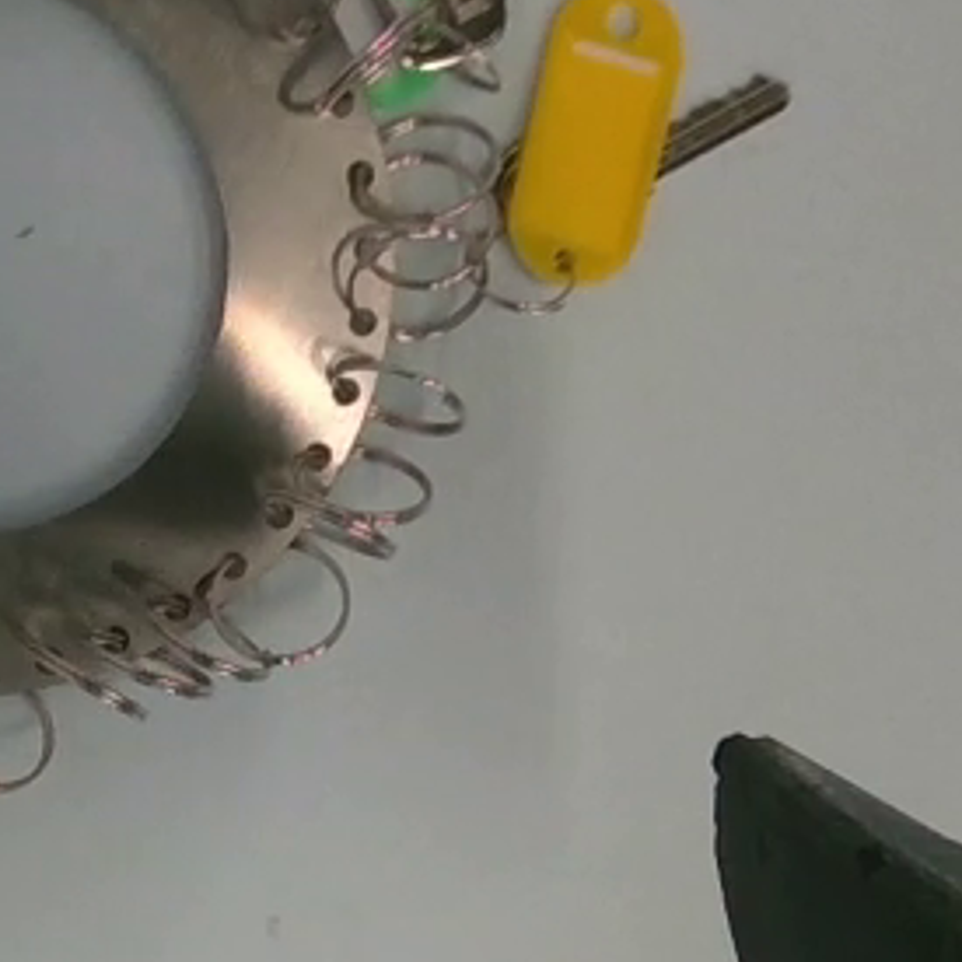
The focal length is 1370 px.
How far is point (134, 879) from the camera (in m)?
0.24
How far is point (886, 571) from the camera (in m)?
0.24
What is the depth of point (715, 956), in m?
0.26
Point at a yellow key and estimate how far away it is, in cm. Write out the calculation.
Pixel: (596, 131)
Opposite edges: (533, 116), (662, 148)
Apparent span = sqrt((662 - 533)^2 + (148 - 116)^2) = 133 px
Real span: about 2.2 cm
Depth = focal length * real span / apparent span = 1370 * 2.2 / 133 = 22.7 cm
